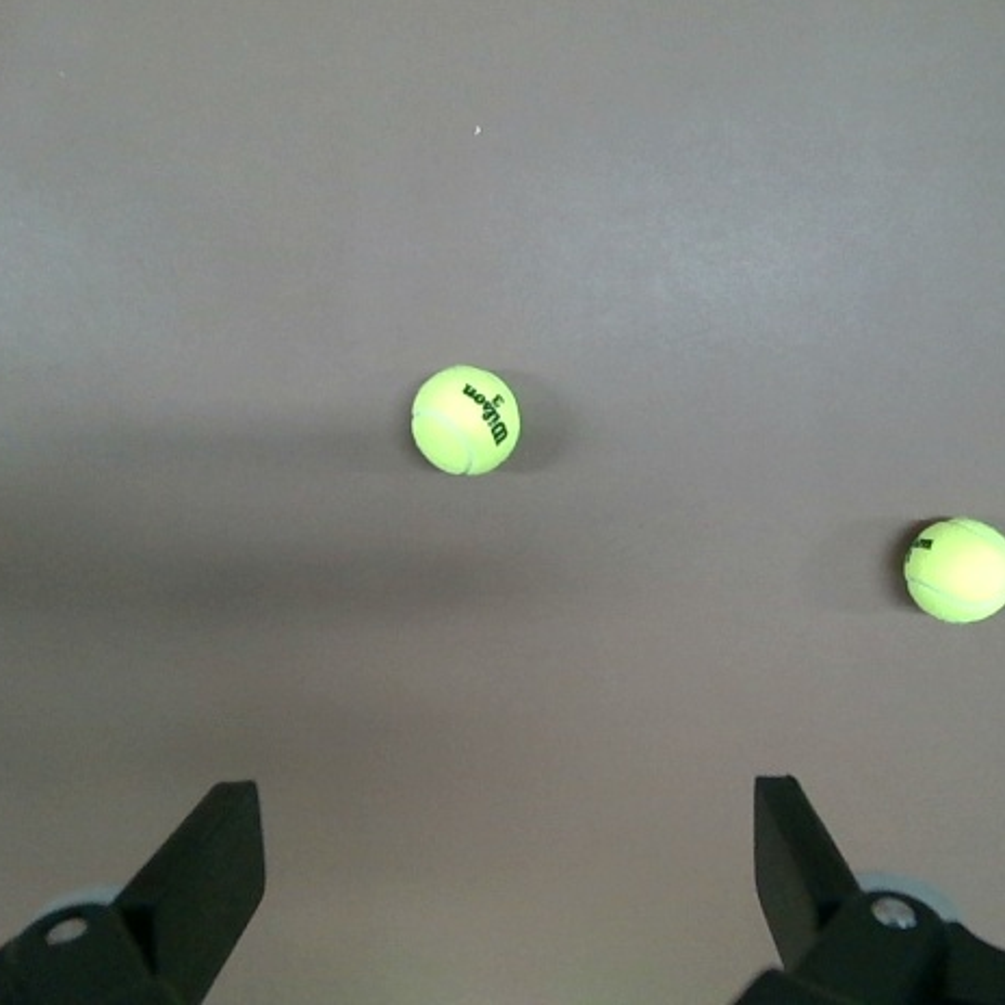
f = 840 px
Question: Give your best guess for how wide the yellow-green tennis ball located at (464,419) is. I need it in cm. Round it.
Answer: About 6 centimeters.

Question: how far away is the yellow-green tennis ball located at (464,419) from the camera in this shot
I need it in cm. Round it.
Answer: About 50 centimeters.

